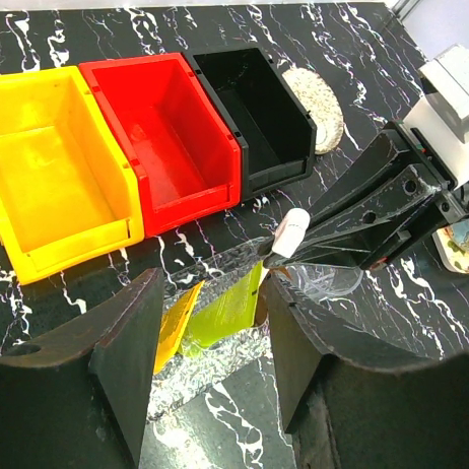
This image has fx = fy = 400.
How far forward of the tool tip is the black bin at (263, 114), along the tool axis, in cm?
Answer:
38.5 cm
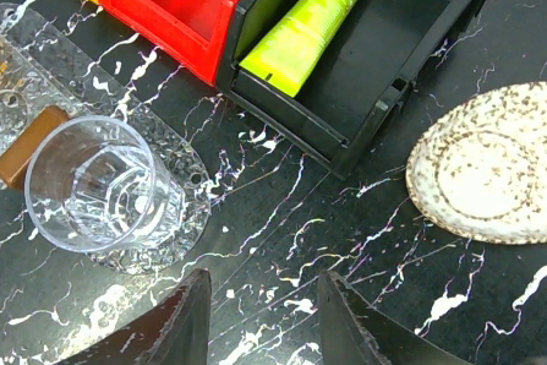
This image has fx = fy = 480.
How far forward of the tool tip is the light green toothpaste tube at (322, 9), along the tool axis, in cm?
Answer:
25.2 cm
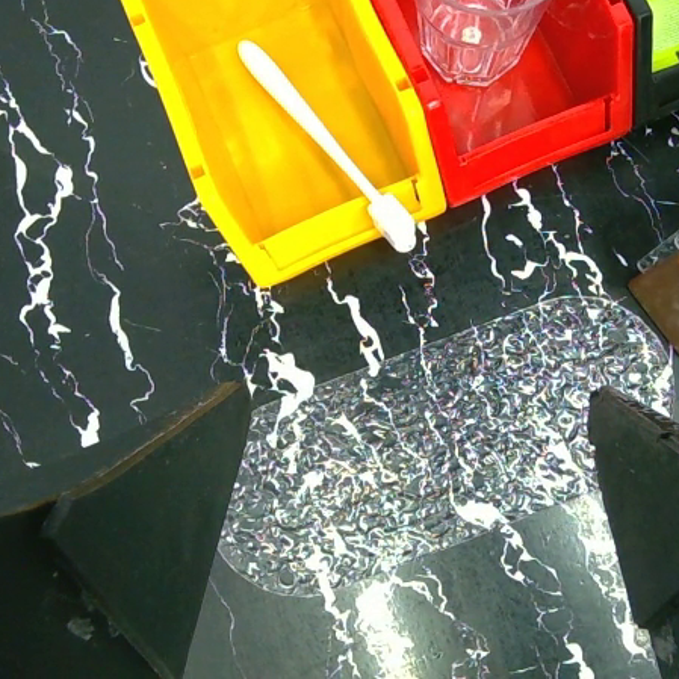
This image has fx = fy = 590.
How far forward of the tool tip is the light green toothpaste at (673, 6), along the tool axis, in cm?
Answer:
28.6 cm
